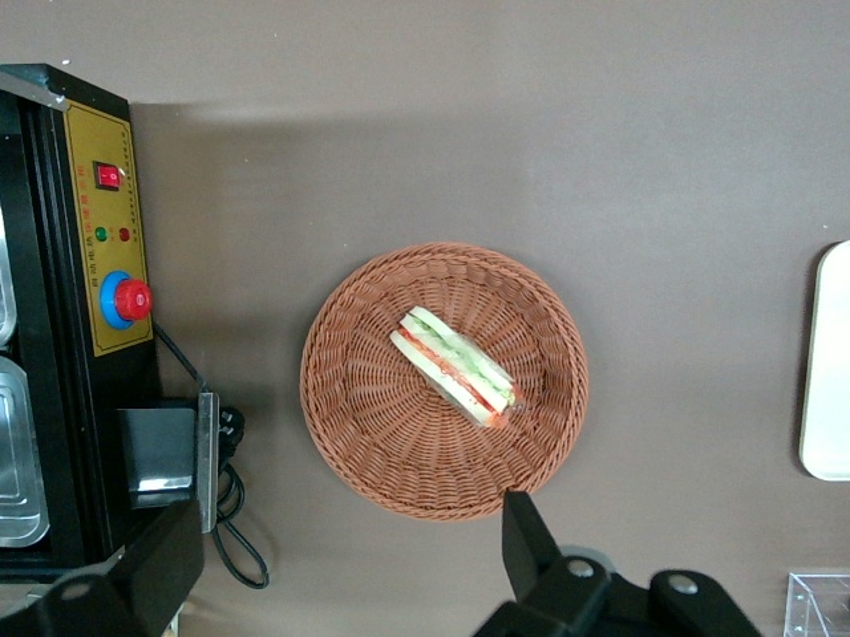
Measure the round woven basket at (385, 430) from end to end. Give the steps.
Actual size ~ 29.1 cm
Edge pixels: (300, 381), (587, 381)
Size in the image = 587 - 300 = 287 px
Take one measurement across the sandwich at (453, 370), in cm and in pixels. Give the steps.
Actual size ~ 5.4 cm
Edge pixels: (437, 389), (476, 346)
Size in the image = sqrt((476 - 437)**2 + (389 - 346)**2) = 58 px
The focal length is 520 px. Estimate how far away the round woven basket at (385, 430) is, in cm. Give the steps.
Depth = focal length * actual size / size in the image = 520 * 29.1 / 287 = 52.7 cm
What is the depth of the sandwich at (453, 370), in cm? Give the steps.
Depth = focal length * actual size / size in the image = 520 * 5.4 / 58 = 48.4 cm
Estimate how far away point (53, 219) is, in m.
0.443
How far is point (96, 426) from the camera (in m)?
0.484
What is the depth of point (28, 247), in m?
0.441
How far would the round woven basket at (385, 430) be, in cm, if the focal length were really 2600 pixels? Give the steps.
Depth = focal length * actual size / size in the image = 2600 * 29.1 / 287 = 263.6 cm
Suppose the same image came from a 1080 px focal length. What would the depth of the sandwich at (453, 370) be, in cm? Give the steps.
Depth = focal length * actual size / size in the image = 1080 * 5.4 / 58 = 100.6 cm
